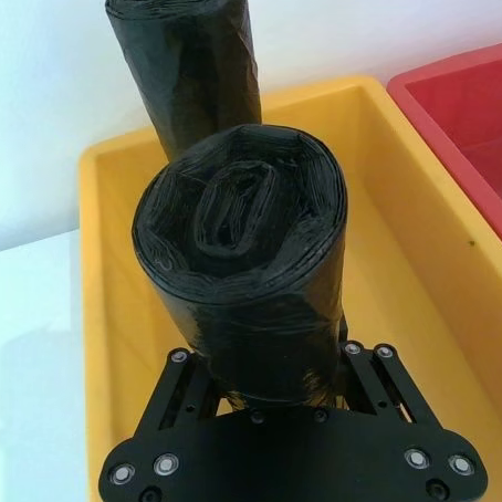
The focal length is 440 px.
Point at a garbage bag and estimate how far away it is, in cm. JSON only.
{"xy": [186, 42], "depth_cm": 14.0}
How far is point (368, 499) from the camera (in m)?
0.092
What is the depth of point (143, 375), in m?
0.210
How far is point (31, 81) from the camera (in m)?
0.231
